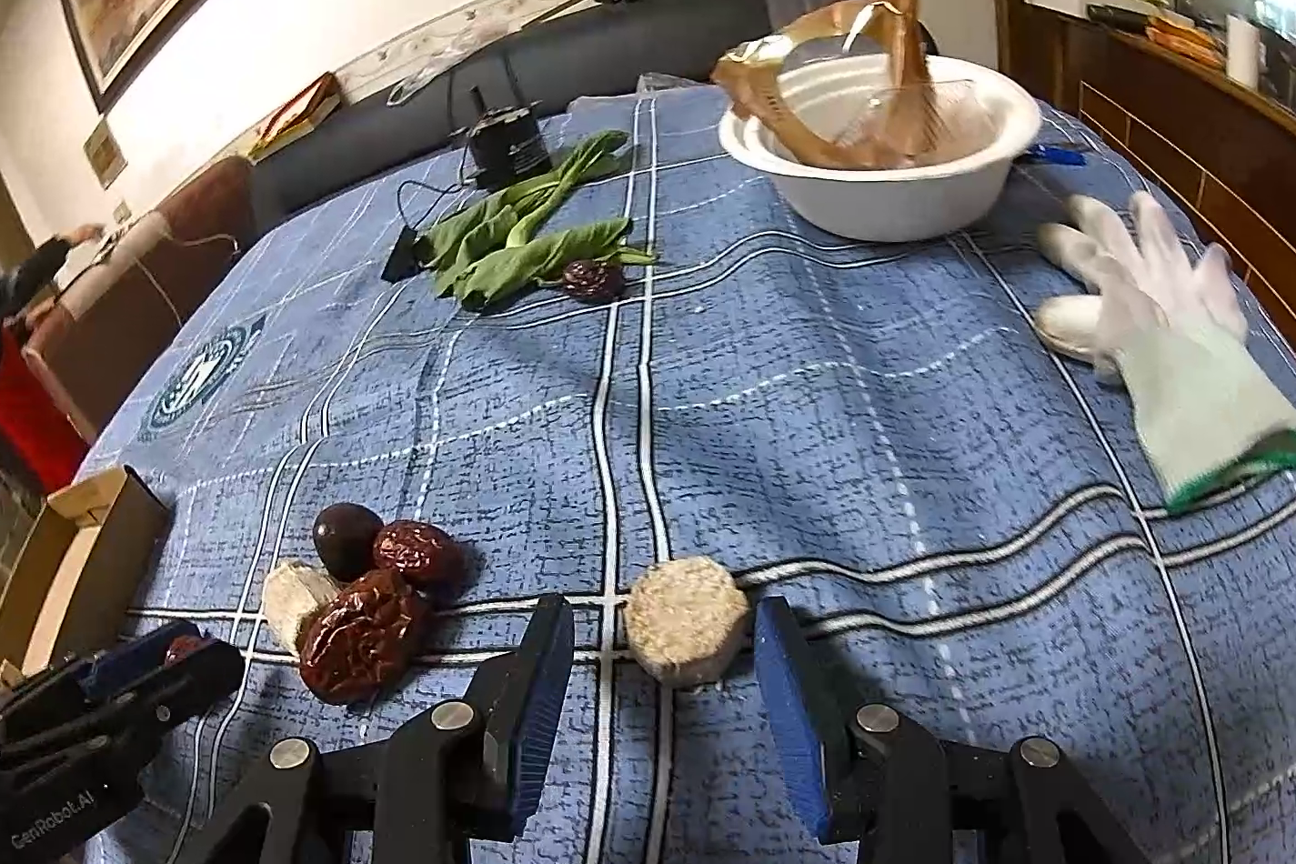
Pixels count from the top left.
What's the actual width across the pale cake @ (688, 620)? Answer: The pale cake @ (688, 620) measures 2.8 cm across.
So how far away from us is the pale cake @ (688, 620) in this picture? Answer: The camera is separated from the pale cake @ (688, 620) by 11.7 cm.
